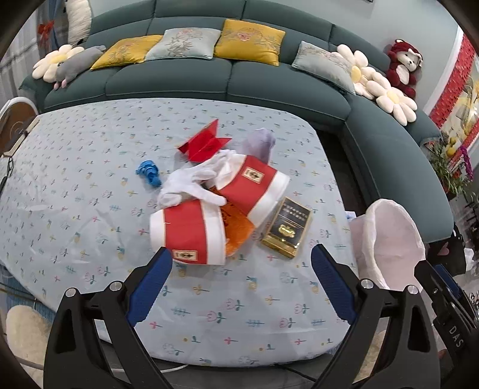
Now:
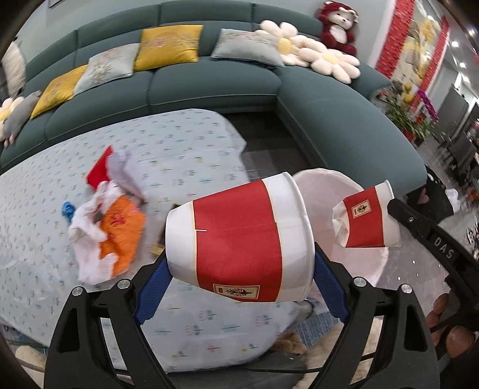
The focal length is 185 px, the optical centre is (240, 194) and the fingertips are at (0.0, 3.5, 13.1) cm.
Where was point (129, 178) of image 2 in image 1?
[266, 159]
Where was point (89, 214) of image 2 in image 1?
[198, 182]
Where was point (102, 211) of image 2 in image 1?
[216, 183]
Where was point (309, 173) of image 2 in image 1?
[384, 202]
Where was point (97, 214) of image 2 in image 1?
[203, 185]
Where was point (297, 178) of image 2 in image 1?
[377, 204]
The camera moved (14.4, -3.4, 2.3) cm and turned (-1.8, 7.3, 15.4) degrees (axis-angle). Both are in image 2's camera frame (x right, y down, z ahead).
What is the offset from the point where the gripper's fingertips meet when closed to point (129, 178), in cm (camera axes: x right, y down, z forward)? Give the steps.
Same point in image 1: (266, 159)
Lens distortion: too large to triangulate
Depth by eye ≈ 22.6 cm
Right of the camera ≈ -15.6 cm
Down from the camera ≈ -2.3 cm
Offset = (right, down, depth) - fingertips = (-15.6, -2.3, 22.6) - (0.0, 3.5, 13.1) = (-15.6, -5.8, 9.5) cm
If I closed now, would that point be between the fingertips? no
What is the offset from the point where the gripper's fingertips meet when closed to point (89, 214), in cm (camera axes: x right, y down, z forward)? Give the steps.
Same point in image 1: (198, 182)
Lens distortion: too large to triangulate
Depth by eye ≈ 21.0 cm
Right of the camera ≈ -22.9 cm
Down from the camera ≈ 3.1 cm
Offset = (right, down, depth) - fingertips = (-22.9, 3.1, 21.0) - (0.0, 3.5, 13.1) = (-22.9, -0.4, 7.9) cm
If I closed now, would that point be between the fingertips? no
